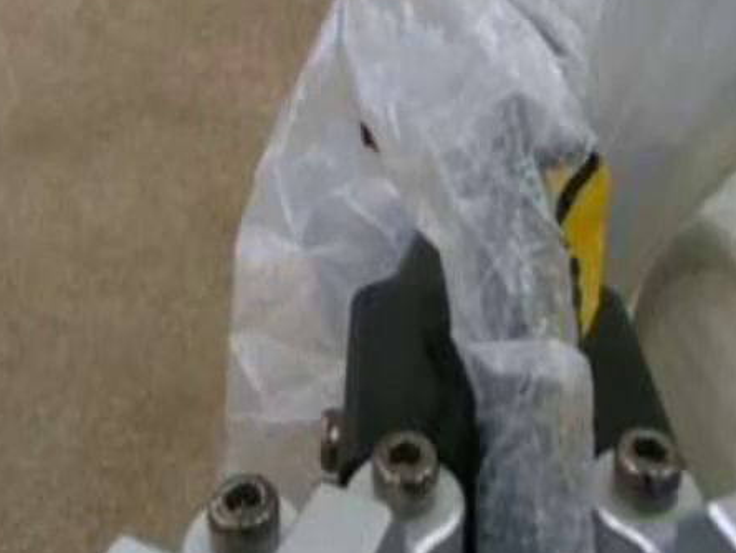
### Need depth of point (670, 285) from the camera. I need it in centimeters. Tell me briefly.
15.9 cm from the camera.

### Say the depth of point (171, 72). I need it in centimeters. Tell me briefly.
I'd say 59.4 cm.

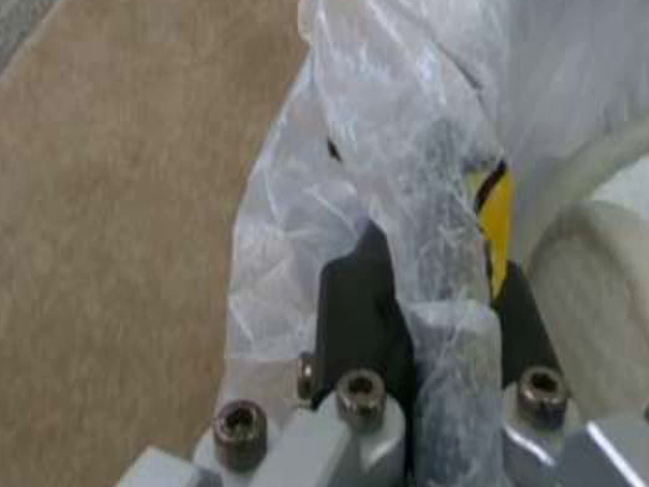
### Need depth of the slipper at (642, 263) from the camera. I need it in centimeters. Tell me briefly.
13.8 cm from the camera.

### Say the depth of point (482, 194). I need it in centimeters. Tell me briefly.
I'd say 10.5 cm.

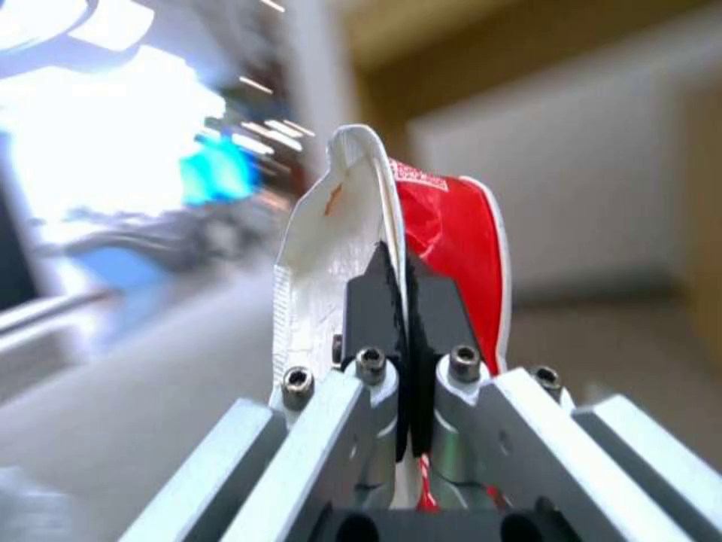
### Need depth of point (544, 114) from the camera. I need it in centimeters. Tell me briefly.
117.1 cm from the camera.

### Say the depth of point (635, 255). I need it in centimeters. Tell me briefly.
I'd say 114.6 cm.

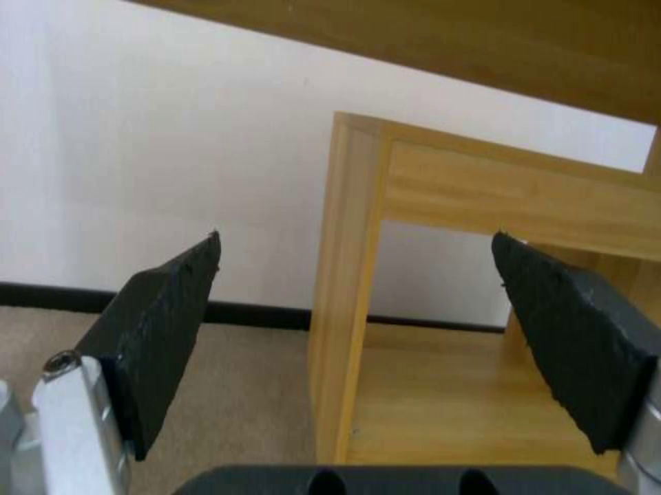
### Need depth of the low wooden shelf at (358, 240) from the camera. I need it in centimeters. Tell me briefly.
45.1 cm from the camera.

### Say the depth of point (42, 64). I need it in centimeters. Tell me briefly.
I'd say 72.5 cm.

